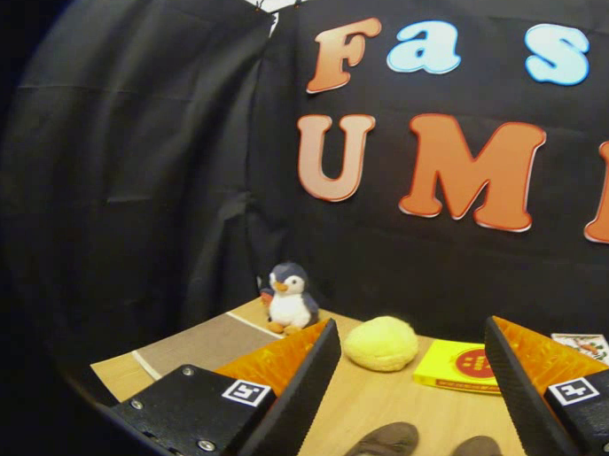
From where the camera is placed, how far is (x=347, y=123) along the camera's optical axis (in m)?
0.87

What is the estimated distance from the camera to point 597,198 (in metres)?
0.43

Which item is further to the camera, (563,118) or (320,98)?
(320,98)

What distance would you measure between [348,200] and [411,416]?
0.72 m

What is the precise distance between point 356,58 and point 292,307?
2.944ft

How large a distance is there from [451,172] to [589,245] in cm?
44.8

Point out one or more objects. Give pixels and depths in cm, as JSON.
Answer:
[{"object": "small penguin toy", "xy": [291, 298], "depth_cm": 76.8}, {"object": "flat yellow book", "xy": [457, 365], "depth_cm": 51.8}, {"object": "wooden table", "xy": [391, 404], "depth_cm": 48.6}, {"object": "printed card", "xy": [588, 345], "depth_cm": 38.4}, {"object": "round yellow plush", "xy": [382, 343], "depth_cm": 57.6}]

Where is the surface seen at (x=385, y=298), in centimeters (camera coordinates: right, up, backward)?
(24.9, -26.9, -90.4)

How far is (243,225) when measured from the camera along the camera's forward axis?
124.6cm

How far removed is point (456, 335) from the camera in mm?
764

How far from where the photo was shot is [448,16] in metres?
0.58

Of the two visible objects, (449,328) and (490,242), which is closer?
(490,242)

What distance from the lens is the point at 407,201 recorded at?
2.583ft

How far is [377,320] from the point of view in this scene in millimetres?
653

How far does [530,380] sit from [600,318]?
0.85 metres

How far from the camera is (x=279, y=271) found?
77.4 centimetres

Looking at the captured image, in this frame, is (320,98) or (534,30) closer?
(534,30)

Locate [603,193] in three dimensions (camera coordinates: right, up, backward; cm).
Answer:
(70.5, 8.4, -42.2)
